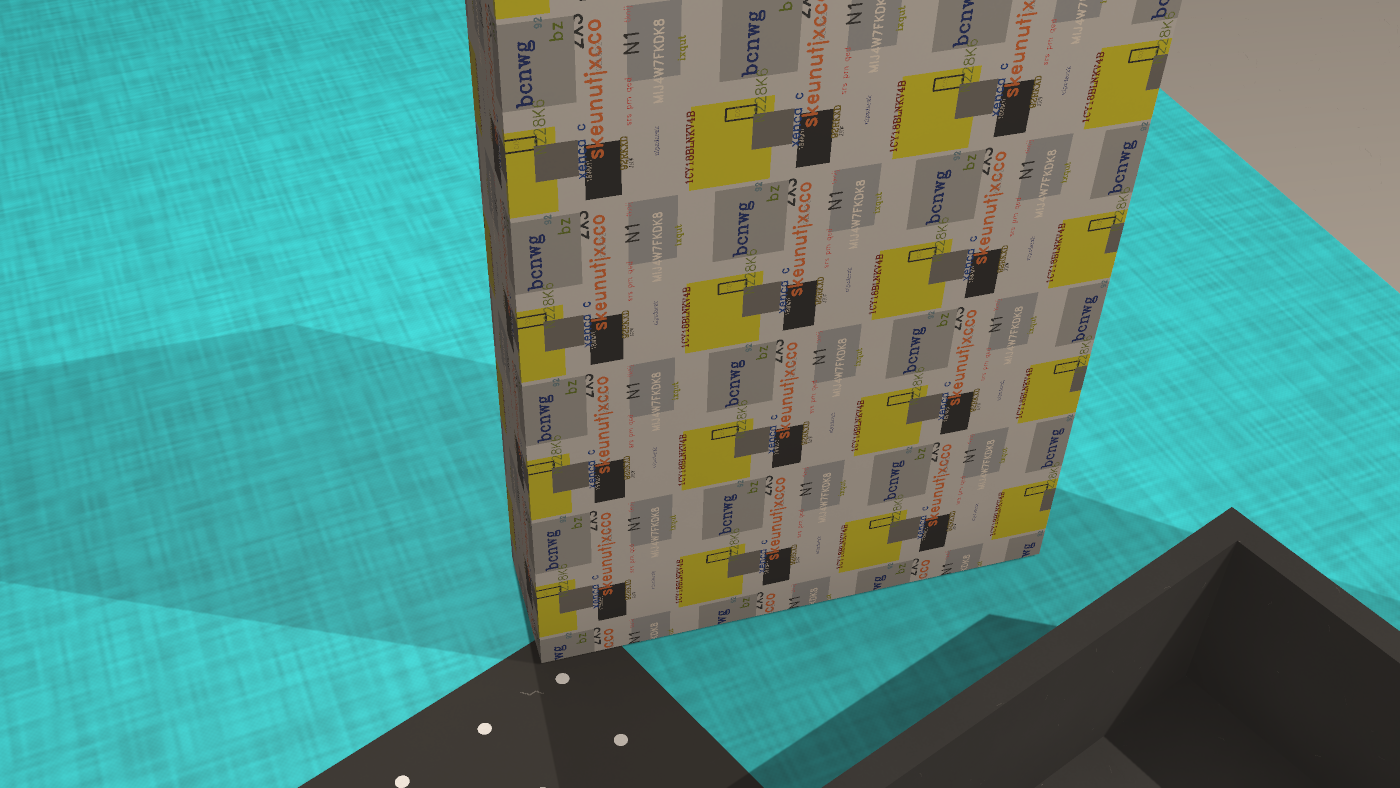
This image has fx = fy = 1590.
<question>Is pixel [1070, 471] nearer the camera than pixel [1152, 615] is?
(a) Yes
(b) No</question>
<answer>b</answer>
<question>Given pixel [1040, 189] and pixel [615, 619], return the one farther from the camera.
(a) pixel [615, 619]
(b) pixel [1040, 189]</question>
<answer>a</answer>
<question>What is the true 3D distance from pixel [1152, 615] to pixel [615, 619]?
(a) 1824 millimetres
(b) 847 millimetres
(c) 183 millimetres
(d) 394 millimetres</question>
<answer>c</answer>
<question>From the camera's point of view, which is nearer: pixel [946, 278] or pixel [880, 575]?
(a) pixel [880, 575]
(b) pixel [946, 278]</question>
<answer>b</answer>
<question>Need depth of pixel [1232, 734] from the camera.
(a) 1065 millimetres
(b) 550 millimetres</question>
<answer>b</answer>
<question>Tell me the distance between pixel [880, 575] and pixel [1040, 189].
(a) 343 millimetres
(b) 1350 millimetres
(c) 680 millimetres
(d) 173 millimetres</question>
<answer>d</answer>
